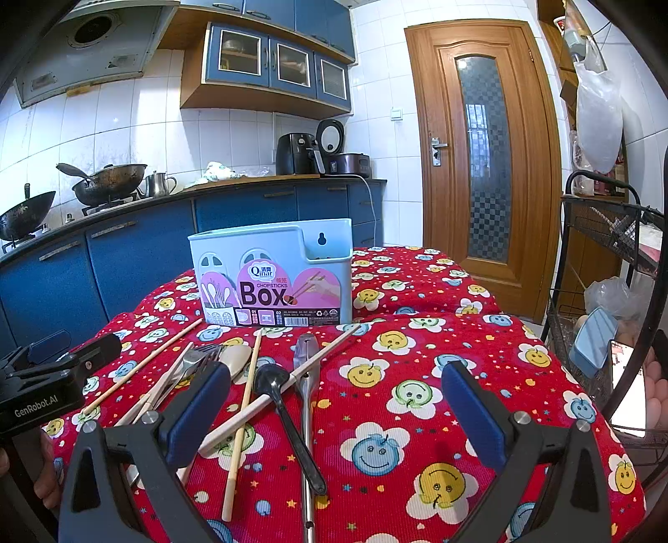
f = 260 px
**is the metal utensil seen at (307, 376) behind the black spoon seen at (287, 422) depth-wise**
Yep.

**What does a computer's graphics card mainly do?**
It processes and produces the images shown on the screen.

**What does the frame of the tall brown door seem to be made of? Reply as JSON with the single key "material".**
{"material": "wood"}

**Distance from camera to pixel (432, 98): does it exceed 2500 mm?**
Nope.

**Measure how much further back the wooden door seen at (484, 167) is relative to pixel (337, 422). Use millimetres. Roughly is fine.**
997 mm.

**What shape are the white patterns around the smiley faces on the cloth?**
Flower-shaped

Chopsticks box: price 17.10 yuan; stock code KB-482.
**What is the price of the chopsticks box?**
The chopsticks box costs 17.10 yuan.

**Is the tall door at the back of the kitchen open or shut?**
Shut

